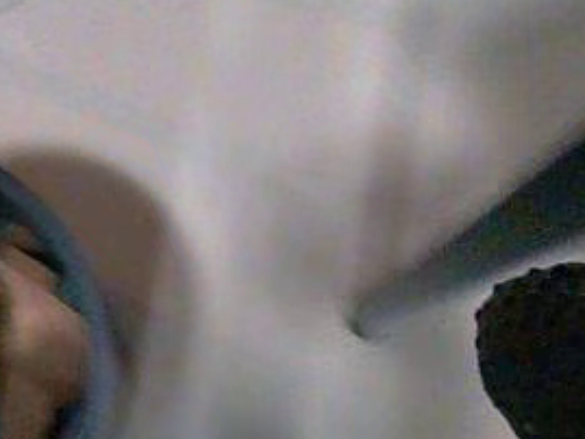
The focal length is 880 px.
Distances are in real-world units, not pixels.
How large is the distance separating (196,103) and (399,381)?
0.25 meters

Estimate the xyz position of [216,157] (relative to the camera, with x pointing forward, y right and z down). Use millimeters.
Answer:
(667, -59, -46)

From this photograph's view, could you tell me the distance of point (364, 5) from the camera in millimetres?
695

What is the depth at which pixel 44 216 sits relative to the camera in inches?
17.12

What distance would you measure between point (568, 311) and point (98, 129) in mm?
600

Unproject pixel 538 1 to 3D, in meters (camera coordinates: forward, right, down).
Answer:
(0.708, 0.182, -0.165)

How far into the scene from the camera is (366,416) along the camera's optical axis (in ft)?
2.11

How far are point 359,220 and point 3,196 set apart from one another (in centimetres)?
29.9

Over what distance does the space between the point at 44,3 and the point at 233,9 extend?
0.15 meters

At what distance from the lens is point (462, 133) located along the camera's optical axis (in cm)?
68.6

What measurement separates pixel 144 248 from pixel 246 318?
0.09m

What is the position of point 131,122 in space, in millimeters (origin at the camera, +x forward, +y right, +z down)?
(667, -124, -74)

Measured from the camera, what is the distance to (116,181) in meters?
0.66

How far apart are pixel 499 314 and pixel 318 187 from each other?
1.850ft

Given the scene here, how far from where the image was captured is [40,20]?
2.217 ft

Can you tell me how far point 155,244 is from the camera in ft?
2.14

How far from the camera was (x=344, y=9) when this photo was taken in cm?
69.3

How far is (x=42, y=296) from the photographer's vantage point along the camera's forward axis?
0.59m
